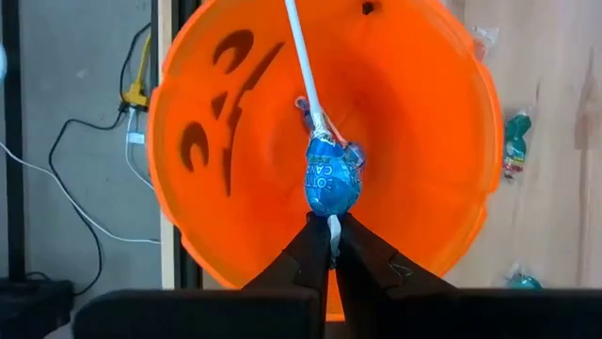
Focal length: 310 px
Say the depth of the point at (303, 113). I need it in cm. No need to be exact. 27 cm.
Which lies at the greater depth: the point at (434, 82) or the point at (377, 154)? The point at (377, 154).
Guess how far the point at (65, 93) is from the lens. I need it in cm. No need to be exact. 118 cm.
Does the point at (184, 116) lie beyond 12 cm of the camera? Yes.
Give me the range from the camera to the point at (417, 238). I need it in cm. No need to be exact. 18 cm.
